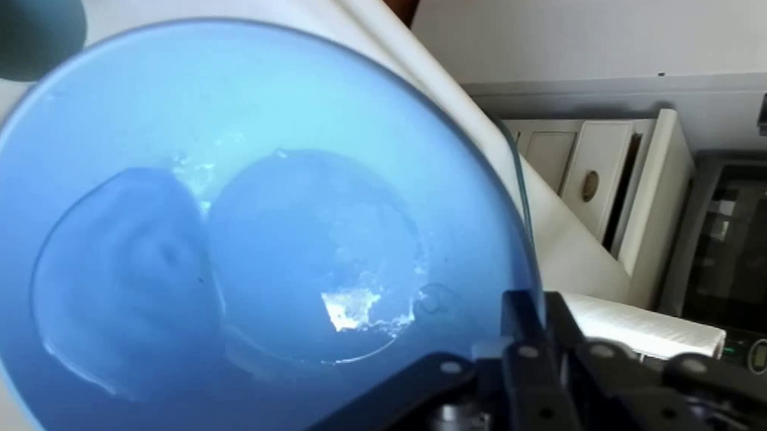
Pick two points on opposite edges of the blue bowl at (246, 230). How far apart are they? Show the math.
Real size ≈ 15.6 cm
Opposite edges: (11, 386), (426, 98)
Apparent size = √((426 - 11)² + (386 - 98)²) = 505 px
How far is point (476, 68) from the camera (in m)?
2.019
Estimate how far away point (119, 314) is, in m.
0.197
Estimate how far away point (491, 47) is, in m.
1.988
